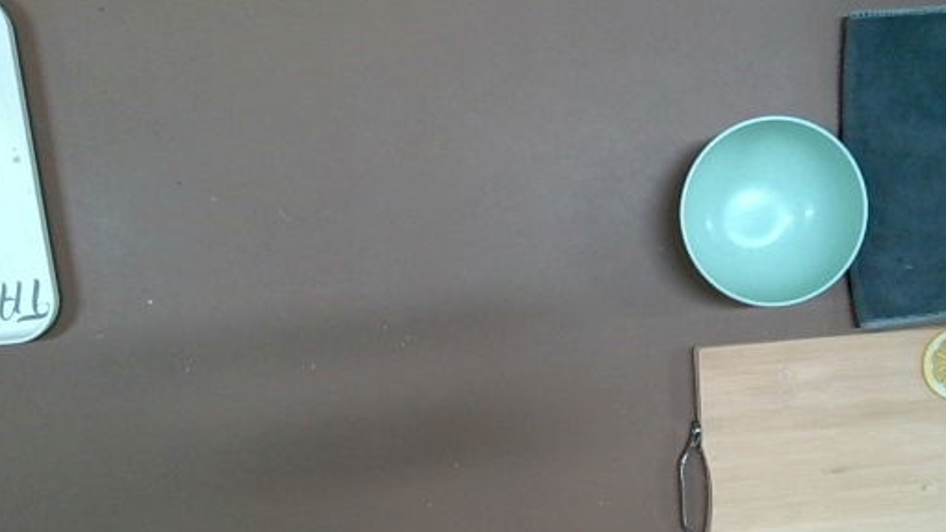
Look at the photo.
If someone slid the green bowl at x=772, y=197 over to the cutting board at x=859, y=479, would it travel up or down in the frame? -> down
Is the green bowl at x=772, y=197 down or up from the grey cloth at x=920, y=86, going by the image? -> down
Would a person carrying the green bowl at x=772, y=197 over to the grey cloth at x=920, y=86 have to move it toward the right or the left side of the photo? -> right
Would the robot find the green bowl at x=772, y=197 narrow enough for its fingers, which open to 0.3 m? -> Yes.
